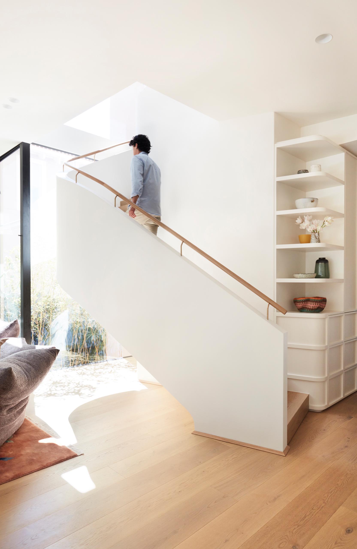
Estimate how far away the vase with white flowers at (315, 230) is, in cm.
364.8
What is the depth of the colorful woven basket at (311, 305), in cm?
366.4
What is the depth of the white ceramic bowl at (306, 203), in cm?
373.4
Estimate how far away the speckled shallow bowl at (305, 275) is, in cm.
373.2
